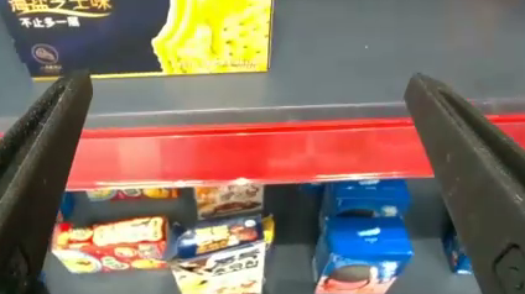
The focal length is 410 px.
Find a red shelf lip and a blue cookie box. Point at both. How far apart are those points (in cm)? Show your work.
Red shelf lip: pixel (297, 151), depth ≈ 24.6 cm
Blue cookie box: pixel (367, 242), depth ≈ 46.6 cm
Gap in the image plane ≈ 18.1 cm
Depth gap = 46.6 - 24.6 = 22.0 cm
Distance = √(gap in the image plane² + depth gap²) = √(18.1² + 22.0²) = 28.5 cm
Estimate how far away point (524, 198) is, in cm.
7.8
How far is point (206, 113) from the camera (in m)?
0.24
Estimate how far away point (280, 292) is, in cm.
55.3
